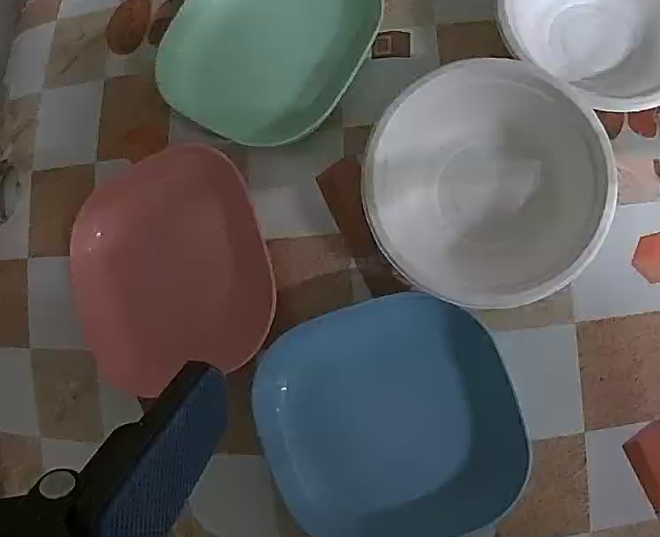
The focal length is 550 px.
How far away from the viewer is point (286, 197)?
328 millimetres

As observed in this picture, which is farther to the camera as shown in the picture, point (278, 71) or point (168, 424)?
point (278, 71)

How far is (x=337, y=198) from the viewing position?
0.32 meters

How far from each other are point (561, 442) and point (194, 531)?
23.9 centimetres

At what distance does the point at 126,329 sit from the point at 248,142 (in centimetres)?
14.3

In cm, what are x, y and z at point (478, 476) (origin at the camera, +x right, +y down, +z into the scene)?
(7.7, 11.7, 28.2)

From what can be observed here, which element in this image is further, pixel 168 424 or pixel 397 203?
pixel 397 203

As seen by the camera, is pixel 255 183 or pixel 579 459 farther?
pixel 255 183

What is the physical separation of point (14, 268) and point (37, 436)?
123 mm

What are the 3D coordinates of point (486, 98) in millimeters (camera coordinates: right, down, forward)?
(84, -93, 280)

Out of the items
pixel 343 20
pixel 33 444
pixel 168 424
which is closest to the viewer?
pixel 168 424

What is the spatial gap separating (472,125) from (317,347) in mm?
154

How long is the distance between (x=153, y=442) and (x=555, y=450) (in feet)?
0.84

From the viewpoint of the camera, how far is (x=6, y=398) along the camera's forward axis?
1.191 ft

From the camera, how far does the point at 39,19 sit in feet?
1.28

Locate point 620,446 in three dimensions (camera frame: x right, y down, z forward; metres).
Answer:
(0.160, 0.107, 0.270)

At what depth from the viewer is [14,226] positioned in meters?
0.37

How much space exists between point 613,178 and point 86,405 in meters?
0.36

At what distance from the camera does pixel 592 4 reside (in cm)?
29.2

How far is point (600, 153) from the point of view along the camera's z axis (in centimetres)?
24.7

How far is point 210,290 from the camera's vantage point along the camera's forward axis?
0.33m

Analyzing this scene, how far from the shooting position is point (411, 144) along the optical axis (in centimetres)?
28.7

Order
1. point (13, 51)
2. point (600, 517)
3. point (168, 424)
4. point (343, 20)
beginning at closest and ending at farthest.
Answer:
1. point (168, 424)
2. point (600, 517)
3. point (343, 20)
4. point (13, 51)
